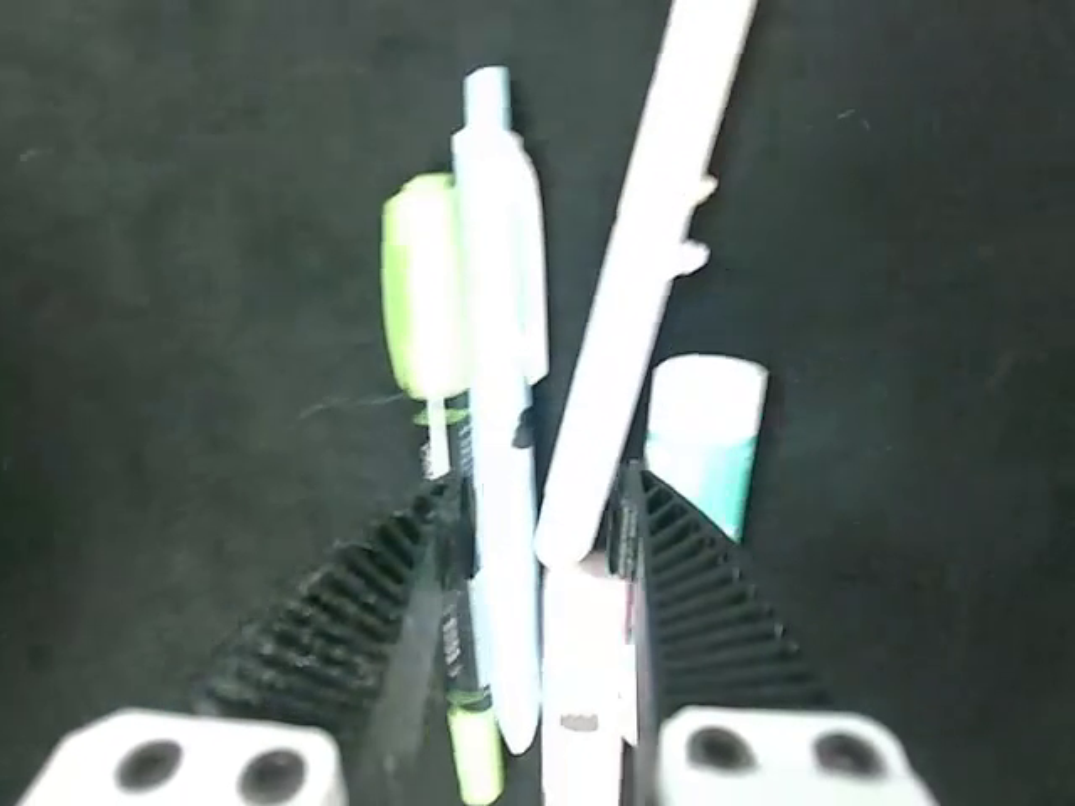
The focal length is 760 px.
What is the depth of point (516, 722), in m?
0.172
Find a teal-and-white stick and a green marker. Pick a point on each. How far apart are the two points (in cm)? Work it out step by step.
Teal-and-white stick: at (706, 440), depth ≈ 15.0 cm
Green marker: at (419, 286), depth ≈ 14.6 cm
Difference across the image ≈ 6.4 cm
Depth difference = 15.0 - 14.6 = 0.4 cm
Straight-line distance = √(difference across the image² + depth difference²) = √(6.4² + 0.4²) = 6.4 cm
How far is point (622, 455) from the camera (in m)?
0.164
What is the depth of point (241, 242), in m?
0.157
